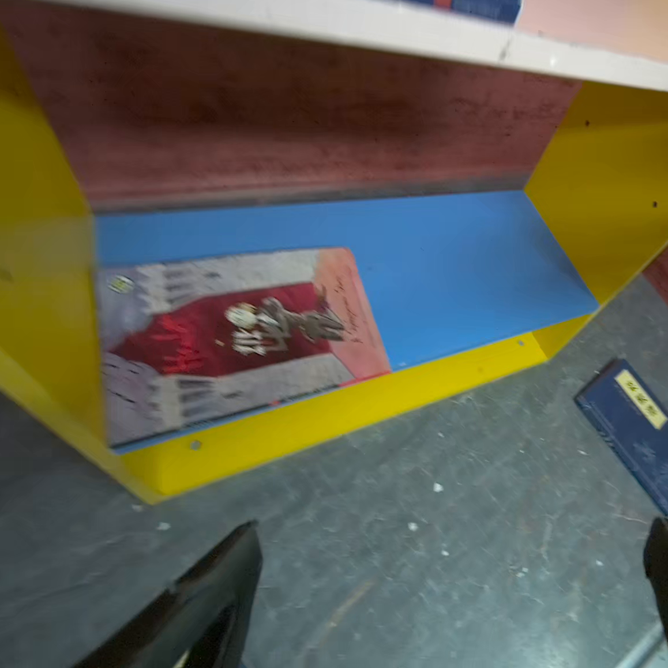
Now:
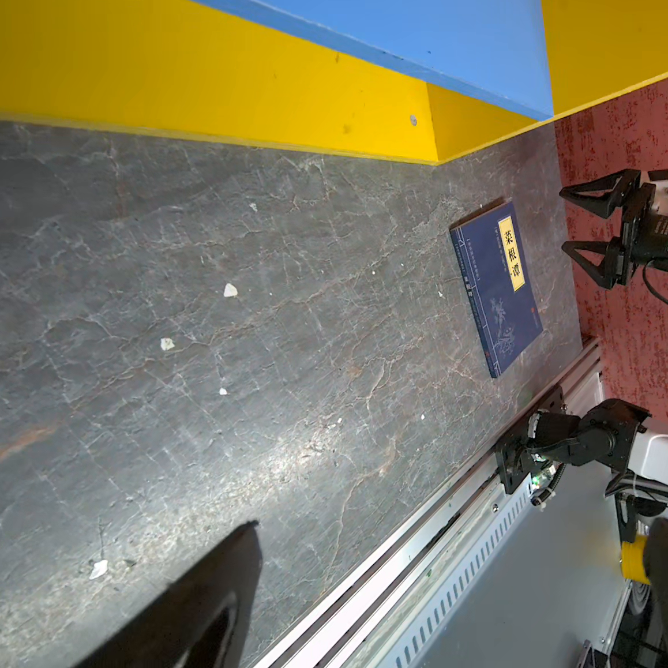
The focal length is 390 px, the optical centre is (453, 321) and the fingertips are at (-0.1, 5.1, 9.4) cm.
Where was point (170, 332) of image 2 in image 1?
[413, 519]
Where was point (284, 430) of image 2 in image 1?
[487, 579]
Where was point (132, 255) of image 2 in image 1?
[392, 480]
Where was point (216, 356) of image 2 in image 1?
[437, 530]
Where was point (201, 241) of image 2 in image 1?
[419, 463]
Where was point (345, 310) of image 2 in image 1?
[508, 483]
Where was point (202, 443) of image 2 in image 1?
[440, 590]
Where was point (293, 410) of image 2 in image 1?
[489, 563]
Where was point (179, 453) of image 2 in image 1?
[428, 597]
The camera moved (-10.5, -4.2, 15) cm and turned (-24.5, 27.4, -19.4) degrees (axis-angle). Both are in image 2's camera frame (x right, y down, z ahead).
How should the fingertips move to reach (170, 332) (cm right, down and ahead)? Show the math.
Same point in image 1: (413, 519)
Lens distortion: small, but non-square pixels can throw off triangulation
Estimated depth ≈ 23.8 cm
Right of the camera = (x - centre x) × depth / focal length = (170 - 453) × 23.8 / 390 = -17.3 cm
Down from the camera = (y - centre y) × depth / focal length = (332 - 321) × 23.8 / 390 = 0.7 cm
Offset = (right, down, depth) - fingertips = (-17.3, 0.7, 23.8) - (-0.1, 5.1, 9.4) = (-17.2, -4.4, 14.4) cm
Between the fingers? no
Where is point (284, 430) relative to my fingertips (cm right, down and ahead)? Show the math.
Same point in image 1: (487, 579)
Lens distortion: small, but non-square pixels can throw off triangulation
Estimated depth ≈ 29.1 cm
Right of the camera ≈ -12.6 cm
Down from the camera ≈ 7.6 cm
Offset = (right, down, depth) - fingertips = (-12.6, 7.6, 29.1) - (-0.1, 5.1, 9.4) = (-12.5, 2.5, 19.7) cm
Between the fingers? no
